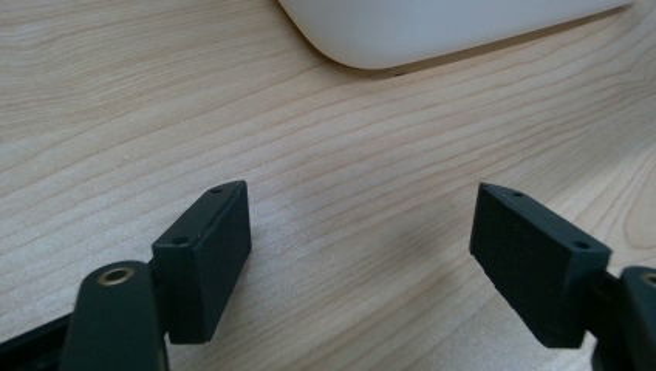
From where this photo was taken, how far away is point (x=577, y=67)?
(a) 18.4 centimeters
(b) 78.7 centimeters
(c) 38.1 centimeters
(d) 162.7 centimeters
a
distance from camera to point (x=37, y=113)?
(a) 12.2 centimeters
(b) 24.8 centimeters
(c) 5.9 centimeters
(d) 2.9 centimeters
a
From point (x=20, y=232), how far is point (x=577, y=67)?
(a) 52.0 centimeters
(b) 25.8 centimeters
b
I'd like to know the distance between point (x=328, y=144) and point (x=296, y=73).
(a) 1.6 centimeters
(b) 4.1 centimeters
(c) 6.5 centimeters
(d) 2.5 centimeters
b
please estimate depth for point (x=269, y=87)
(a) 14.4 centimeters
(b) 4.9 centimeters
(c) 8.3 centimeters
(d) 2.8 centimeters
a
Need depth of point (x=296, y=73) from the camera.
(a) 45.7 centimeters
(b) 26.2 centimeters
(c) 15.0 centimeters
c
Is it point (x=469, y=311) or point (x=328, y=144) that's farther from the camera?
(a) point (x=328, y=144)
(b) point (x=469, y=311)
a
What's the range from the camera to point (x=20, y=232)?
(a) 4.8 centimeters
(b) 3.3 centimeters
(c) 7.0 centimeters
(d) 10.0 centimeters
d
